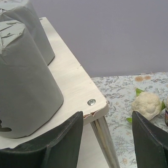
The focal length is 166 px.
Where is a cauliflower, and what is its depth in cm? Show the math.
Pixel: (146, 104)
Edge pixels: (134, 101), (161, 109)
Apparent size = √((161 − 134)² + (109 − 101)²) = 28 px
Actual size ≈ 9.7 cm
Depth = focal length × actual size ÷ apparent size = 166 × 9.7 ÷ 28 = 57.5 cm
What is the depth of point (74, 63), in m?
0.312
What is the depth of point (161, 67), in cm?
77.9
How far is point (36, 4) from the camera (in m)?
0.651
